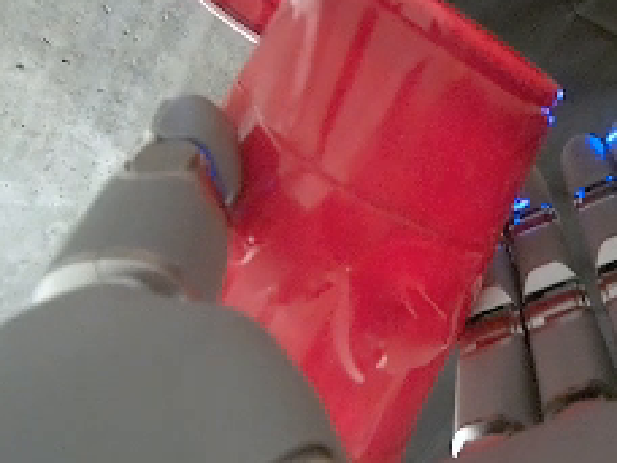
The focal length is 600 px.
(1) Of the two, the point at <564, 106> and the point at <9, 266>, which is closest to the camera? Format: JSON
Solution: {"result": "point at <564, 106>"}
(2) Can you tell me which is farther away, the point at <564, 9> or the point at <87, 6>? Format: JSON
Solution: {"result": "point at <87, 6>"}
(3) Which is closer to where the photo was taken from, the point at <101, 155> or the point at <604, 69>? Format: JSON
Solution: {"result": "point at <604, 69>"}
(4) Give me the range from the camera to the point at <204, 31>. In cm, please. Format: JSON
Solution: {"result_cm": 111.5}
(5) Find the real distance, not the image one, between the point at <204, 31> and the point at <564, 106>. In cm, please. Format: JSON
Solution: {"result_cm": 61.8}
